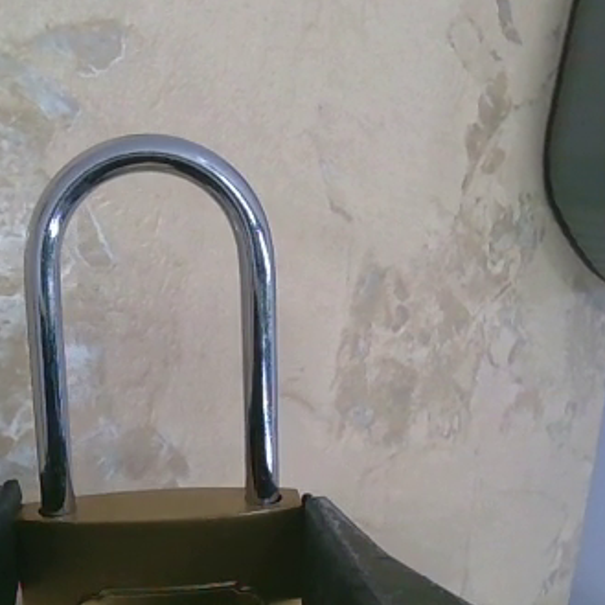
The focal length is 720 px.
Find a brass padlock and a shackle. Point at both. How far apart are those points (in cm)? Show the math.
Brass padlock: pixel (160, 593), depth ~ 13.7 cm
Shackle: pixel (127, 153), depth ~ 13.1 cm
Gap in the image plane ~ 8.2 cm
Depth gap = 13.7 - 13.1 = 0.6 cm
Total distance = sqrt(gap in the image plane**2 + depth gap**2) = sqrt(8.2**2 + 0.6**2) = 8.2 cm
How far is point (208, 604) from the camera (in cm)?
13.7
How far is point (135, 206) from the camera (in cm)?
22.2
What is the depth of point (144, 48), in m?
0.216
